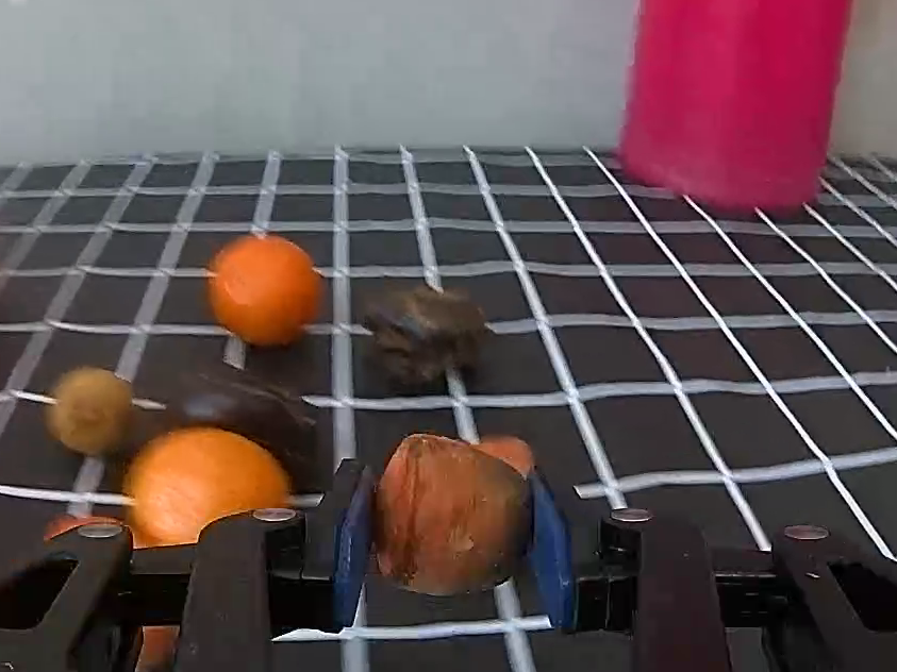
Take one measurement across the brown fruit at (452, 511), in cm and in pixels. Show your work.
Physical span ≈ 2.5 cm
Endpoints: (452, 439), (452, 593)
Apparent span = 593 - 439 = 154 px
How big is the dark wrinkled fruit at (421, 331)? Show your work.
Physical span ≈ 3.8 cm
Endpoints: (375, 353), (477, 306)
Apparent span = √((477 - 375)² + (353 - 306)²) = 112 px
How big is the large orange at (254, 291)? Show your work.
Physical span ≈ 4.0 cm
Endpoints: (209, 291), (320, 291)
Apparent span = 320 - 209 = 111 px
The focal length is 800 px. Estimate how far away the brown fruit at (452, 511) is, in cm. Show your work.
Depth = focal length · physical span / apparent span = 800 · 2.5 / 154 = 13.0 cm
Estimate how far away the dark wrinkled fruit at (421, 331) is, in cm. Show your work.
Depth = focal length · physical span / apparent span = 800 · 3.8 / 112 = 27.1 cm
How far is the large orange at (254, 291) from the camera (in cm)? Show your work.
Depth = focal length · physical span / apparent span = 800 · 4.0 / 111 = 28.8 cm
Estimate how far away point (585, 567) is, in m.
0.10
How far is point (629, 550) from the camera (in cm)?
9.8
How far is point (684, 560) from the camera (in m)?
0.09
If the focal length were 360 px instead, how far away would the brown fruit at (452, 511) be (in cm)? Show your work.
Depth = focal length · physical span / apparent span = 360 · 2.5 / 154 = 5.8 cm
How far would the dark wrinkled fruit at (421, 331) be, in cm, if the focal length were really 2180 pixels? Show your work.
Depth = focal length · physical span / apparent span = 2180 · 3.8 / 112 = 74.0 cm
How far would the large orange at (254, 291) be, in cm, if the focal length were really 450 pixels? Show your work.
Depth = focal length · physical span / apparent span = 450 · 4.0 / 111 = 16.2 cm
